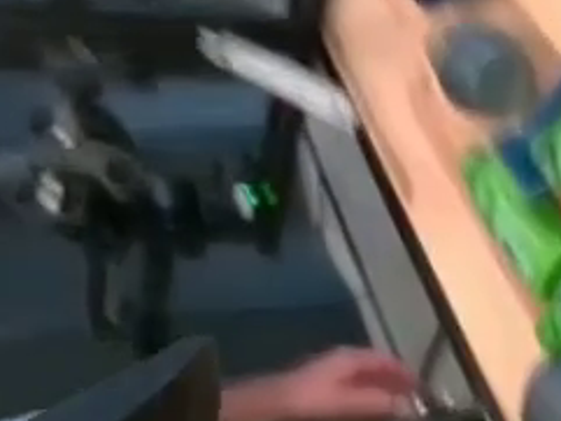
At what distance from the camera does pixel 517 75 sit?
0.379 metres

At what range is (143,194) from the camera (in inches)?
31.61

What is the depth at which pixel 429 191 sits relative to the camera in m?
0.501

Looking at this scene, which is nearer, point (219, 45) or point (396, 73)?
point (396, 73)

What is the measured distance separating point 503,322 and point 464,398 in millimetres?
69

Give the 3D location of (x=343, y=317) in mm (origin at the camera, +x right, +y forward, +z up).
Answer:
(234, 2724, -387)

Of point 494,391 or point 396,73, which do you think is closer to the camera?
point 494,391

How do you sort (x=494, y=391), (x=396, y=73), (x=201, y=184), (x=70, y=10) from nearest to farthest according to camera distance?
(x=494, y=391), (x=396, y=73), (x=70, y=10), (x=201, y=184)

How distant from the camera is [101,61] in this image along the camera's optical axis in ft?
2.310

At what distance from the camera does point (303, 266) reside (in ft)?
9.237

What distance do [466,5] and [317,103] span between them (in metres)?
0.223

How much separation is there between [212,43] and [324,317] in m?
2.112

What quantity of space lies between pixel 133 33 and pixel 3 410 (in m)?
2.053

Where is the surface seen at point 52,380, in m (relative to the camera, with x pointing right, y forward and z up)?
(-0.707, 2.531, -0.543)

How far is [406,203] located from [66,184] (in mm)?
358

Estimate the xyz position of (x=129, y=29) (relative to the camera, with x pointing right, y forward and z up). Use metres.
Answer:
(-0.121, 0.667, 0.150)

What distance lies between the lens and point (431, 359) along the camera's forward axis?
495 mm

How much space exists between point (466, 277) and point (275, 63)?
29.4 cm

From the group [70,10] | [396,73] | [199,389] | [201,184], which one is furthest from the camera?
[201,184]

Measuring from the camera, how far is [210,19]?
0.681m

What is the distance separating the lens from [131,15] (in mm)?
663

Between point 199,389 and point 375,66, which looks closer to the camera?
point 199,389

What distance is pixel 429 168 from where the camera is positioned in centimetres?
50.0
